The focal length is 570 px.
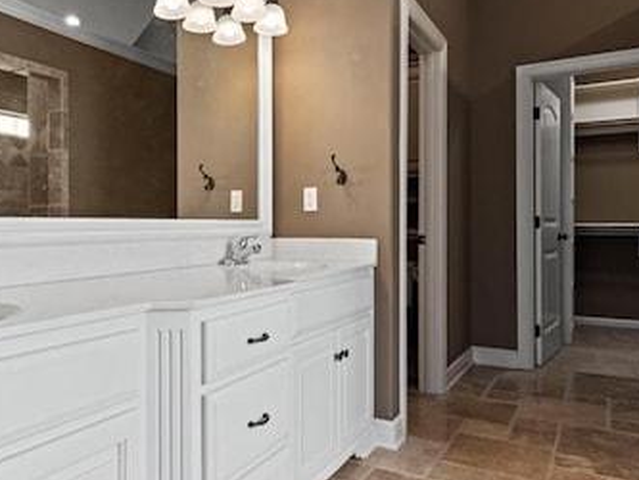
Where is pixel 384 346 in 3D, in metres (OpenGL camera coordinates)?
(0.29, -0.50, -2.81)

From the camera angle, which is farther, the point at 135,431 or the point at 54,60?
the point at 54,60

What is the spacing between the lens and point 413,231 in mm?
4181

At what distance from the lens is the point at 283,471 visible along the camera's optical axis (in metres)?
1.77

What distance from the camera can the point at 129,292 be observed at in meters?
1.44

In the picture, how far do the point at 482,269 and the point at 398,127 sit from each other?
191 cm

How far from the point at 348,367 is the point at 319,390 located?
0.92 ft

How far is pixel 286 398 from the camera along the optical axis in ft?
5.95

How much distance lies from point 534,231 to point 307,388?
2.67 metres

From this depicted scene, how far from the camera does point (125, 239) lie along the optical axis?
1917 mm

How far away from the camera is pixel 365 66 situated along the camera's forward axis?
2.73 m

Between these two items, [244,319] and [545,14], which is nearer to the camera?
[244,319]

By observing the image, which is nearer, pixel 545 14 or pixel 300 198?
pixel 300 198

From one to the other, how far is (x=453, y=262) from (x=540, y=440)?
1307mm

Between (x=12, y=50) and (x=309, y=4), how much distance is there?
1.67 meters

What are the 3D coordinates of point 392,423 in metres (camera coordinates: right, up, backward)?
(0.32, -0.86, -2.79)

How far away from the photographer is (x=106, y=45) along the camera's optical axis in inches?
73.5

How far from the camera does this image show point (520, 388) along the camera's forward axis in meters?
3.81

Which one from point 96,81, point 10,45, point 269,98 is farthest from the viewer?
point 269,98

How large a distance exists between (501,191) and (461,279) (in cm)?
71

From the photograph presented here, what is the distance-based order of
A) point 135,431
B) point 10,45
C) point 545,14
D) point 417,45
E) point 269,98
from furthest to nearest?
point 545,14, point 417,45, point 269,98, point 10,45, point 135,431

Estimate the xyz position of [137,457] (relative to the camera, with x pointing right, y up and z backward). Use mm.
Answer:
(-424, -502, -1279)

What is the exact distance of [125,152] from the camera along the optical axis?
1.93 metres
